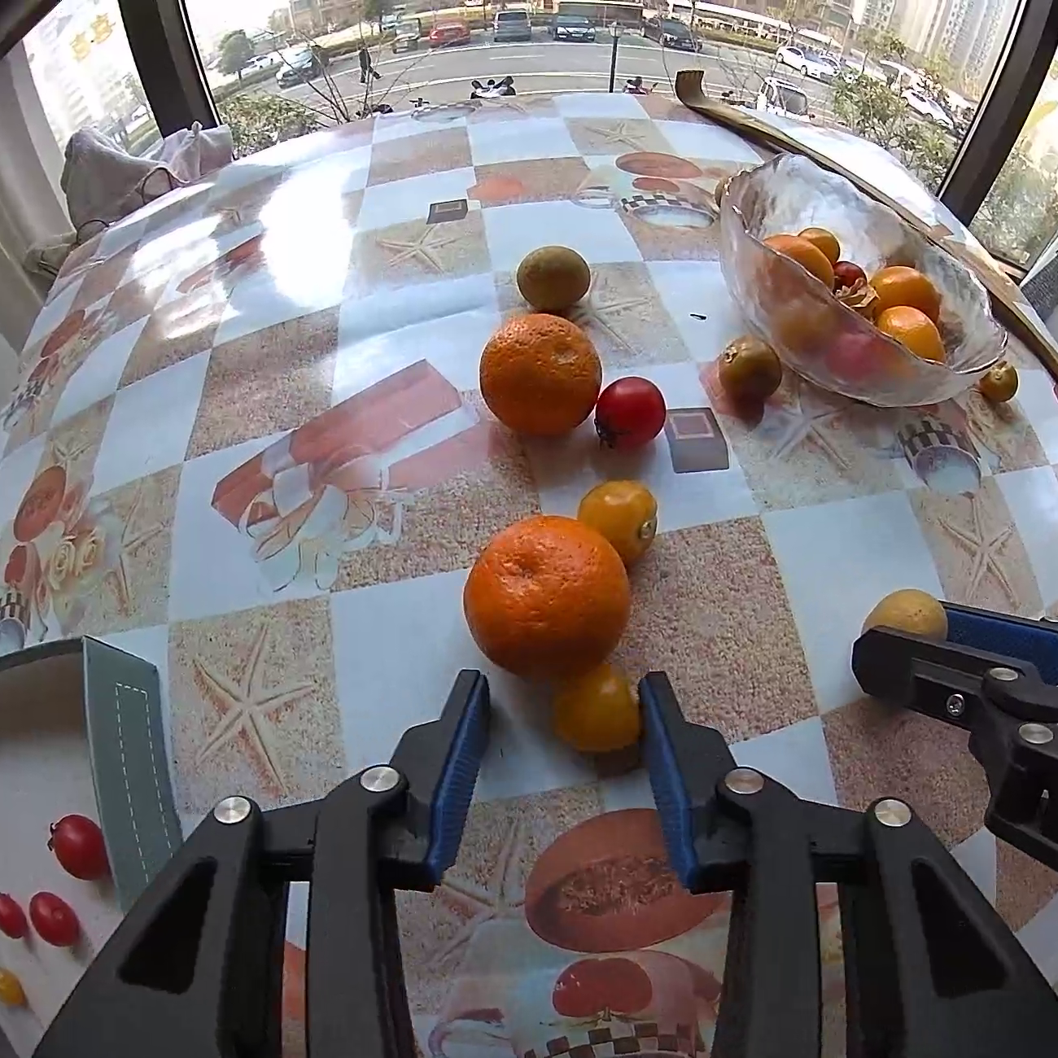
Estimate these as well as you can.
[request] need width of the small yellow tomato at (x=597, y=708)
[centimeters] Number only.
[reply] 2.1
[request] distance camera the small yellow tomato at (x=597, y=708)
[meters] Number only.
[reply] 0.111
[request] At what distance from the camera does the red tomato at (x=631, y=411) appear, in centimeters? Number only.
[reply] 13.9
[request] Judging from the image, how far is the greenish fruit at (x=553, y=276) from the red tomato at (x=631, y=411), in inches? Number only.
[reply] 2.6
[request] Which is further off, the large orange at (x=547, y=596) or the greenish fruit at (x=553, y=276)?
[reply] greenish fruit
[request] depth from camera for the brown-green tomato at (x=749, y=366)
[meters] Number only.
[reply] 0.149
